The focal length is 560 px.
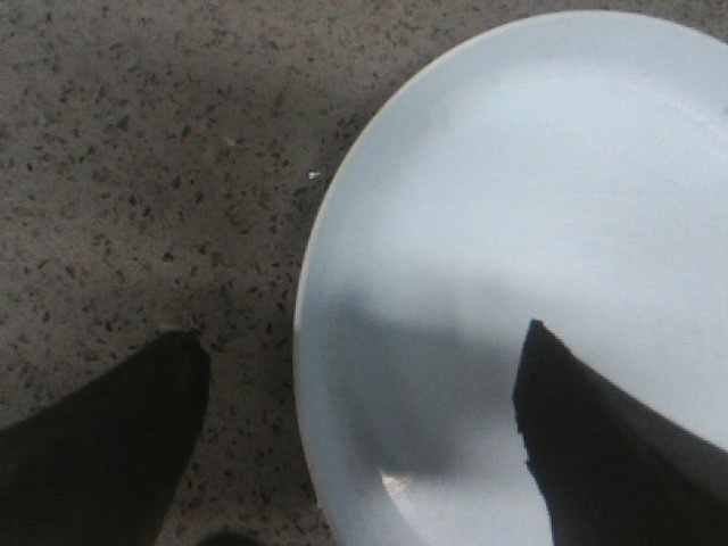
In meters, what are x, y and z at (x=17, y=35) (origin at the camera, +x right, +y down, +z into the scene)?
(-0.093, -0.057, 0.150)

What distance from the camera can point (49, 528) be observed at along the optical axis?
68mm

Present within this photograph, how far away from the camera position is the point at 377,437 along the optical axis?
15.3 centimetres

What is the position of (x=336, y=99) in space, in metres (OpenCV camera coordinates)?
(-0.008, -0.044, 0.164)

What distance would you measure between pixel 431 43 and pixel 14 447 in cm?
14.9

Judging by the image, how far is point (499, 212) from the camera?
0.169 m

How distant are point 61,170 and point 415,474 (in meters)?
0.125

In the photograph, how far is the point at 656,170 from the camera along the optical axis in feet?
0.589

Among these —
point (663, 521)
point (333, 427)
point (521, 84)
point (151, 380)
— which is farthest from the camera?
point (521, 84)

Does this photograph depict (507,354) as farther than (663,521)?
Yes

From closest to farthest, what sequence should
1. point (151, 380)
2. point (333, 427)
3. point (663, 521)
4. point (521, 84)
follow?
1. point (663, 521)
2. point (151, 380)
3. point (333, 427)
4. point (521, 84)

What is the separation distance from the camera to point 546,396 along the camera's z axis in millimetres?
99

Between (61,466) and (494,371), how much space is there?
0.120 meters

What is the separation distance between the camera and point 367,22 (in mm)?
169

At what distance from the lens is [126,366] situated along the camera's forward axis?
94 millimetres

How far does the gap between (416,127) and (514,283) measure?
5.6cm

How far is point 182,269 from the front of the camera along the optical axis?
15.0 cm

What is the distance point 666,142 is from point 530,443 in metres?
0.121

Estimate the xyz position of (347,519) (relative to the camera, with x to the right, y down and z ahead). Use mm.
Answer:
(-4, 65, 135)

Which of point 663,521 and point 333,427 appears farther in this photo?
point 333,427

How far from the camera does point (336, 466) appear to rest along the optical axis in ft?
0.451

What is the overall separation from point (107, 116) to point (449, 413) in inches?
4.93
